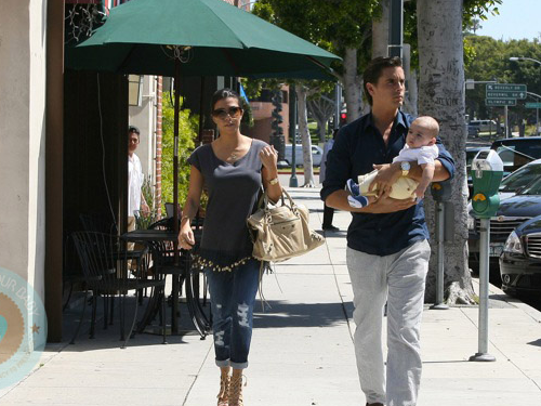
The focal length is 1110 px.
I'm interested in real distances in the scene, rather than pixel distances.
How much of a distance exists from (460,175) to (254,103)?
191 ft

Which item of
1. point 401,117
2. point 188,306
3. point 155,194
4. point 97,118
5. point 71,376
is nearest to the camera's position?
point 401,117

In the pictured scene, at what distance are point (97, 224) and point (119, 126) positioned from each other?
1.72 meters

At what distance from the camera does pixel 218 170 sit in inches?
255

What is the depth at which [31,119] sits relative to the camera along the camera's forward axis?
26.2 ft

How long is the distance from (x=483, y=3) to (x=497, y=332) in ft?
37.5

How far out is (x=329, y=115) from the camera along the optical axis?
76.2 meters

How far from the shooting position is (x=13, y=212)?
315 inches

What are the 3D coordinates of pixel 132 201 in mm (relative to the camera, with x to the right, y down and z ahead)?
(-1575, -12, 12671)

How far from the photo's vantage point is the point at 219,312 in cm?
645

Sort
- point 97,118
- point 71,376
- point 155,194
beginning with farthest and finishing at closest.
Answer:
1. point 155,194
2. point 97,118
3. point 71,376

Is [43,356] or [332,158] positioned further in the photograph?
[43,356]

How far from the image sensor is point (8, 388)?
23.0 feet

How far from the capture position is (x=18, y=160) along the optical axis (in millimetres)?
7966

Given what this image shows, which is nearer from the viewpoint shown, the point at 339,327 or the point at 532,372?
the point at 532,372

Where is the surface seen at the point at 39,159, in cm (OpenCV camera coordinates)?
(-172, -32, 824)

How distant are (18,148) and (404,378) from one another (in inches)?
141

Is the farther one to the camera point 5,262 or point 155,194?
point 155,194

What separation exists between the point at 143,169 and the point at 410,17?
10.3 meters

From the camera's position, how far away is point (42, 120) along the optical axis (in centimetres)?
834

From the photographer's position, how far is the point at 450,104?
37.2 ft

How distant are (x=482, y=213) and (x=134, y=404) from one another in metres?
2.89

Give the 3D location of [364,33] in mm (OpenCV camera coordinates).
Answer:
(2202, -3997, 26157)
